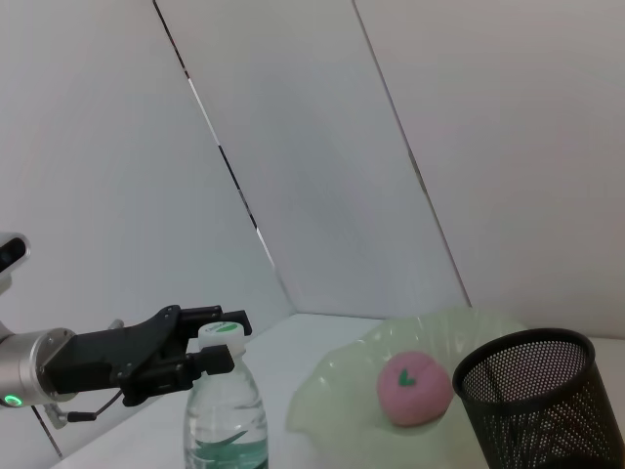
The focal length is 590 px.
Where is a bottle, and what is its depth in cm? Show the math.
Location: (227, 423)
Edges: (189, 395), (259, 395)
Span in pixels = 259 - 189 = 70 px
Actual span: about 4.9 cm
Depth = focal length * actual span / span in pixels = 590 * 4.9 / 70 = 41.3 cm
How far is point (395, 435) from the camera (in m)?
0.511
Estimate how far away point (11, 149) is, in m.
0.793
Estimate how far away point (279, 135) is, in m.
0.803
